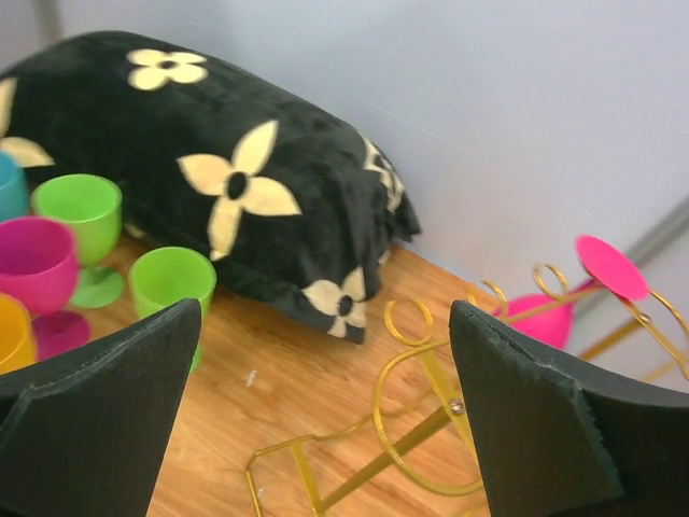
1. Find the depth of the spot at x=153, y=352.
It's roughly 0.112 m from the lens.
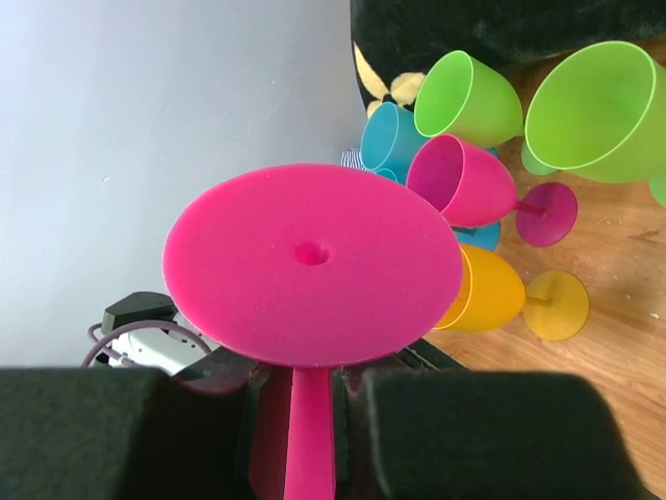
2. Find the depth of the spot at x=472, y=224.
It's roughly 0.396 m from the lens.
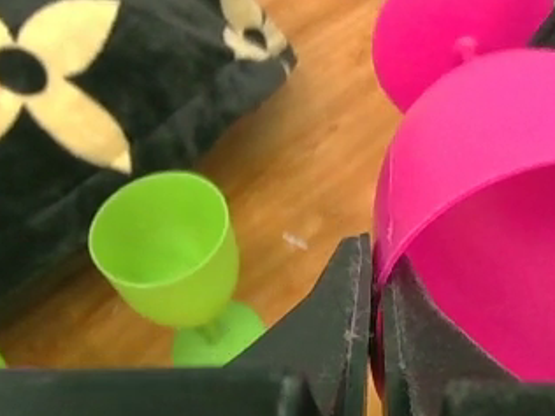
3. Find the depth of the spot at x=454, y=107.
It's roughly 0.144 m from the lens.
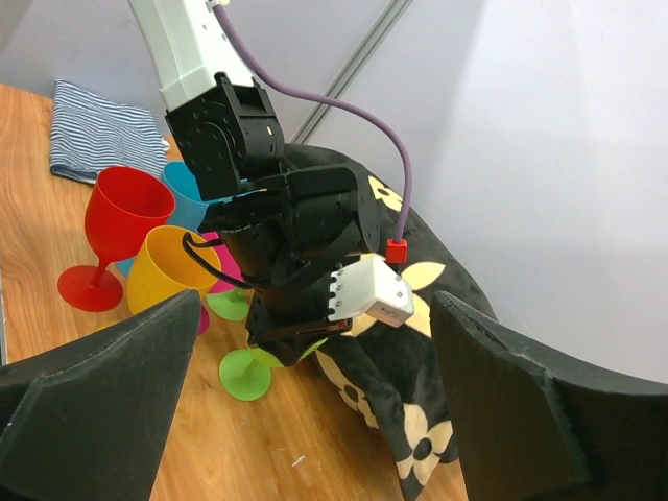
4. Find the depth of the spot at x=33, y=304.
It's roughly 0.454 m from the lens.
